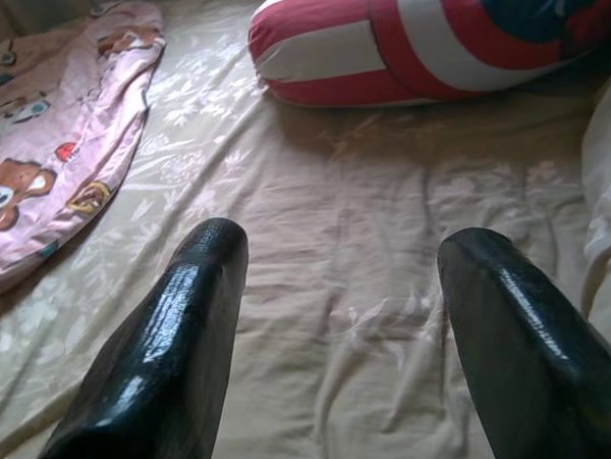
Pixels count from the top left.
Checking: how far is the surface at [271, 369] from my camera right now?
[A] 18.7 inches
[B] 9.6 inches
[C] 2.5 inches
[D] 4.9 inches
A
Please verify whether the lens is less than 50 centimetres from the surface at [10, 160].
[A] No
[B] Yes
A
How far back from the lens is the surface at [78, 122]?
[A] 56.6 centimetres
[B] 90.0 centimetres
B
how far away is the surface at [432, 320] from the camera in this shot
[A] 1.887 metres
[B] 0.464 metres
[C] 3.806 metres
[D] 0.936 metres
B
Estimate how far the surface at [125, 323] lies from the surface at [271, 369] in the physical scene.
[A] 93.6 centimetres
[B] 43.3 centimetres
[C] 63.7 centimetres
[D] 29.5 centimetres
B
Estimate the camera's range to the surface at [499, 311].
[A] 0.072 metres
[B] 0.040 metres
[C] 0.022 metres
A
